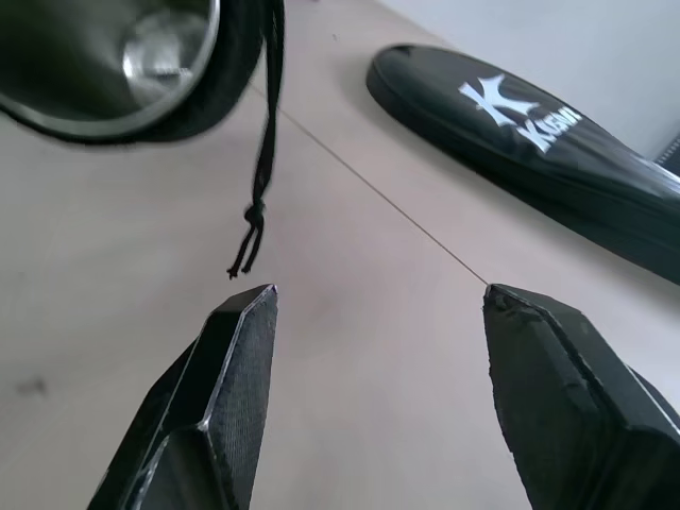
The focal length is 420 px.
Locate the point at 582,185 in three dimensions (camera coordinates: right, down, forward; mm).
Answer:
(182, -50, 306)

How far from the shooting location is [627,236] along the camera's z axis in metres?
0.307

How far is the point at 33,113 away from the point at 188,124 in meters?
0.034

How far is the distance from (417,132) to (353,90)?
0.262ft

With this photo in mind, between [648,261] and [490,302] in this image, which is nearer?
[490,302]

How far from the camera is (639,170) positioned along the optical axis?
317mm

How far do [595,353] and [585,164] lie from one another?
299 mm

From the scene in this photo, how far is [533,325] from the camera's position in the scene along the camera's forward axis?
0.245 ft

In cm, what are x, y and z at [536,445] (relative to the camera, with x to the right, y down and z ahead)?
(3.5, 3.4, 7.2)

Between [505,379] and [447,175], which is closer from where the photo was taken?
[505,379]

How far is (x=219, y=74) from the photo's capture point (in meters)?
0.102

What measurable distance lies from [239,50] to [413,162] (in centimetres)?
24.6

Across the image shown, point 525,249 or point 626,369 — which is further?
point 525,249

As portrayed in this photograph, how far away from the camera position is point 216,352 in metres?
0.068

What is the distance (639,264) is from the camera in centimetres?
31.2

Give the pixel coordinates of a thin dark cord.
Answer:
(260, 158)

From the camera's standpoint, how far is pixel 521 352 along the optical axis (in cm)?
7.9

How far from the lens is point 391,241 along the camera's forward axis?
0.840 ft
